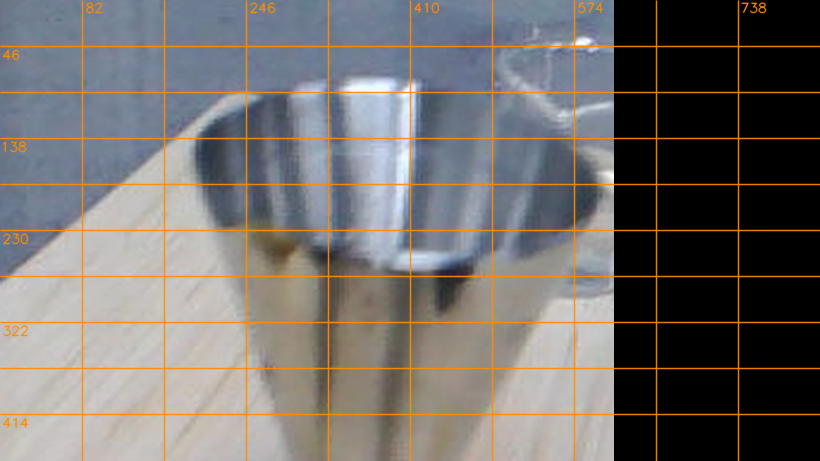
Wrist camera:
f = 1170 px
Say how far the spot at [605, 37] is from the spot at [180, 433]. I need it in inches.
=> 15.1 in
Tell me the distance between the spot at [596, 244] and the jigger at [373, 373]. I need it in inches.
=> 8.0 in
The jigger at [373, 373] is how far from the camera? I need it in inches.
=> 5.2 in
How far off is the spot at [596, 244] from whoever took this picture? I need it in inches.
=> 12.7 in
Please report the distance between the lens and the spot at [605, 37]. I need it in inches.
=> 22.8 in
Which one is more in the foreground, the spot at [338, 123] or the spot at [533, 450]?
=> The spot at [338, 123]
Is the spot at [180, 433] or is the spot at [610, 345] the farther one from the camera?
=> The spot at [610, 345]
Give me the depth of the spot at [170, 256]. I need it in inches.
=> 13.2 in
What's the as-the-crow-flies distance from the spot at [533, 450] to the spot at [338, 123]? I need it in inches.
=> 5.6 in
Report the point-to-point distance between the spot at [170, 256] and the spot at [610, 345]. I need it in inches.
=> 4.9 in
